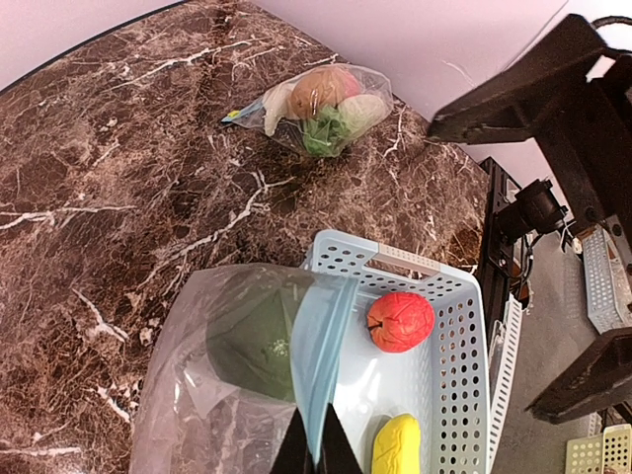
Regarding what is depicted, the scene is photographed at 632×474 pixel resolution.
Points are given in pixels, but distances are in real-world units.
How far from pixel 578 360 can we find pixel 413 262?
8.88 inches

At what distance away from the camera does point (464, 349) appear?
335mm

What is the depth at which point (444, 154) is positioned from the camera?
1.970 feet

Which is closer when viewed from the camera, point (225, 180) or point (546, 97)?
point (546, 97)

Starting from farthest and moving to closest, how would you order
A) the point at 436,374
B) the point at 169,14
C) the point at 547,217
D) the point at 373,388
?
the point at 169,14
the point at 547,217
the point at 436,374
the point at 373,388

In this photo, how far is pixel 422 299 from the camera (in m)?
0.332

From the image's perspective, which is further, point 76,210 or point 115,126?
point 115,126

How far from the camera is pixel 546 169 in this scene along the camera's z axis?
0.657 metres

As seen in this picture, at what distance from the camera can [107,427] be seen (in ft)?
0.724

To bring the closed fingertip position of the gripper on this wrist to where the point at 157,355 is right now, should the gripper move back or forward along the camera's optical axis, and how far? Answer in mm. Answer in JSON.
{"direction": "forward", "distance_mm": 172}

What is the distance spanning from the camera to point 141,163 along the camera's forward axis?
1.123 feet

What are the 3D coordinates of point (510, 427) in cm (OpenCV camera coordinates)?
(29.6, 27.6, 38.1)

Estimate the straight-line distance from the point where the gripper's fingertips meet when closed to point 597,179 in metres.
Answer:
0.150

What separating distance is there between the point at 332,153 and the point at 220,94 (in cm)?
19.6

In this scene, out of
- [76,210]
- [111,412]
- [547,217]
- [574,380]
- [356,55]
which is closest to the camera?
[574,380]

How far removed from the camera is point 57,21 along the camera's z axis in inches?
12.76

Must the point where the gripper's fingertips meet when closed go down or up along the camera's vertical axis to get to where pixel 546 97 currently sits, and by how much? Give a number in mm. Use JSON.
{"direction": "up", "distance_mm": 108}

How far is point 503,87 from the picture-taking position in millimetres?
88

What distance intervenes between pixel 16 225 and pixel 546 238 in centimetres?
93.6

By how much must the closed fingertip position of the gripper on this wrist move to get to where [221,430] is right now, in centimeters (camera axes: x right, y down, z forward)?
(-7.5, 10.9, 15.8)

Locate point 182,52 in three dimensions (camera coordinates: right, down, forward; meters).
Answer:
(-0.194, -0.287, 0.447)

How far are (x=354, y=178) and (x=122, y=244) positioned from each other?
0.309 metres

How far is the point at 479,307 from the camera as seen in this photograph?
1.104 feet

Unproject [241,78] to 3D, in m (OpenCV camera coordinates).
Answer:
(-0.100, -0.242, 0.468)

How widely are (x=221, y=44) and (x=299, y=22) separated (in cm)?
25.4

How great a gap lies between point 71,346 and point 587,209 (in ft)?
1.211

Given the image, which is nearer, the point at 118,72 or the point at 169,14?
the point at 118,72
